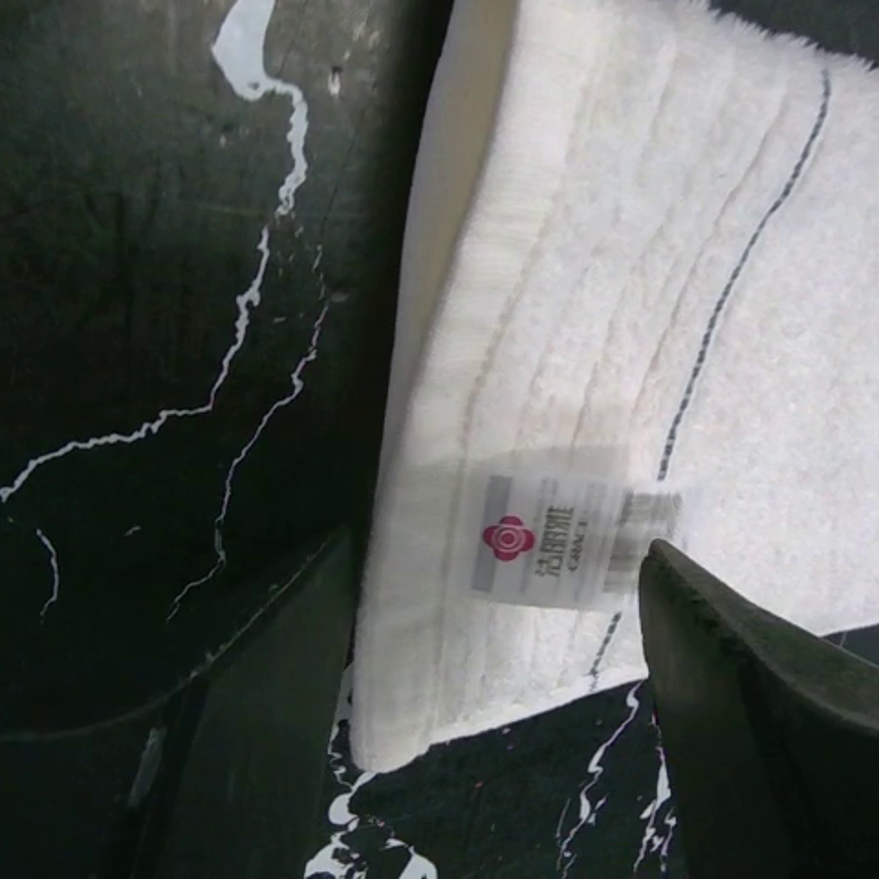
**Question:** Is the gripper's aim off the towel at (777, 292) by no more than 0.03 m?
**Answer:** no

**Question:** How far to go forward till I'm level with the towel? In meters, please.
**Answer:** 0.054 m

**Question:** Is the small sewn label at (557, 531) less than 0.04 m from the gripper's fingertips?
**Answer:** yes

